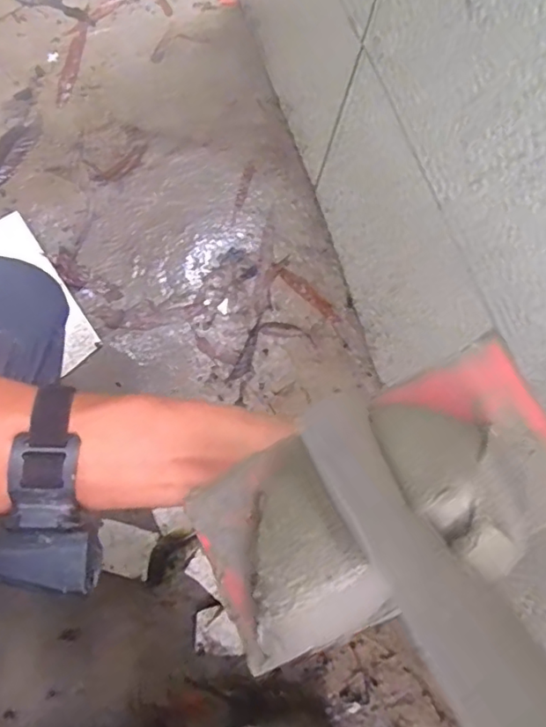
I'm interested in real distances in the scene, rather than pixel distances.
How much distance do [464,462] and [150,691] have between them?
1.898ft

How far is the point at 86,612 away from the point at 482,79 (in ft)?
2.20

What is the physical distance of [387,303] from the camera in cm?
62.6

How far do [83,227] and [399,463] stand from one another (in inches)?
24.82

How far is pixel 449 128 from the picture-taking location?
40.1cm

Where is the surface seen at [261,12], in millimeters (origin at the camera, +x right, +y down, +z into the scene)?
(-17, -510, 753)

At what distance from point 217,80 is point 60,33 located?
0.28 metres

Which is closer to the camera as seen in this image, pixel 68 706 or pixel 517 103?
pixel 517 103

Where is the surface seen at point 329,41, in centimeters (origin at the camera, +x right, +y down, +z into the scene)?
(6.2, -35.2, 57.5)

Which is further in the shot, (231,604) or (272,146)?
(272,146)

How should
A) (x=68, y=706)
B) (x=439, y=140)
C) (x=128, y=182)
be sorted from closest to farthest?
(x=439, y=140), (x=68, y=706), (x=128, y=182)

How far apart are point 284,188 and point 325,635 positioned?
621 millimetres

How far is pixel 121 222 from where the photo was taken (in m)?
0.76

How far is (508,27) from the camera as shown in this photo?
0.31 meters

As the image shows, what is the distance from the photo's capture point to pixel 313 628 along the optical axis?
0.28 m

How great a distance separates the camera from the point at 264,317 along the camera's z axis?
745 mm

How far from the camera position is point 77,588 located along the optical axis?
0.32m

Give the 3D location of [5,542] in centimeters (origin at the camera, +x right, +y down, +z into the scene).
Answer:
(-15.0, 9.7, 32.4)

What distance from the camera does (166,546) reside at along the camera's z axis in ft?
2.26

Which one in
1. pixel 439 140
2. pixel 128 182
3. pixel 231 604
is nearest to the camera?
pixel 231 604

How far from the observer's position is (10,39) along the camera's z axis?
33.01 inches

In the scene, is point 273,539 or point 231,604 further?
point 231,604

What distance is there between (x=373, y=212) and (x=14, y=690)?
65.5 centimetres
